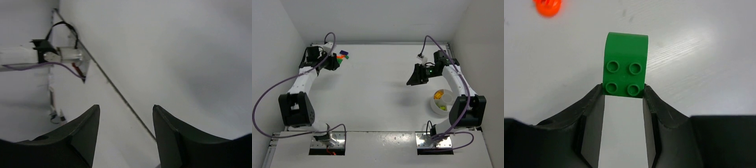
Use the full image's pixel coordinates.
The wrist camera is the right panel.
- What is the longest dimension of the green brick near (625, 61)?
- 49 mm
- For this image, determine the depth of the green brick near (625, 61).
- 132 mm
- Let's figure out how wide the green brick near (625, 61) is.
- 32 mm
